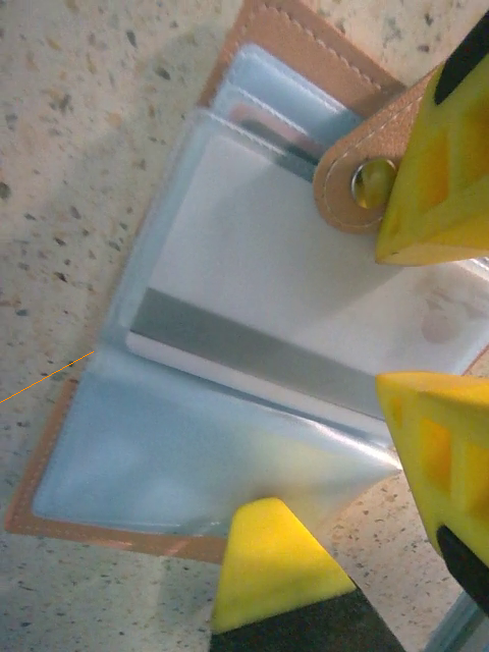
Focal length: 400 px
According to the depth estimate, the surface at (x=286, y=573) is 9.8 cm from the camera.
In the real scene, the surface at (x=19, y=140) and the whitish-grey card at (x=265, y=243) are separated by 5.8 cm, point to point.
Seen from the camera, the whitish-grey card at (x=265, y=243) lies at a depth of 9.1 cm.
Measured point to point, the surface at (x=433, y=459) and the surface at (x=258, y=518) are 6.5 cm apart.
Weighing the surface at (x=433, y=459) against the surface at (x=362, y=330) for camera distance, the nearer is the surface at (x=433, y=459).
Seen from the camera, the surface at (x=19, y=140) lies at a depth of 8.6 cm.
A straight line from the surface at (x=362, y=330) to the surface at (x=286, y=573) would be 6.3 cm long.
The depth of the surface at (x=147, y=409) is 11.0 cm.
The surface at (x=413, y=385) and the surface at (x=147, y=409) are 6.9 cm apart.
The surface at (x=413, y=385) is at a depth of 7.7 cm.
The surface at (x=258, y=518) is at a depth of 11.8 cm.
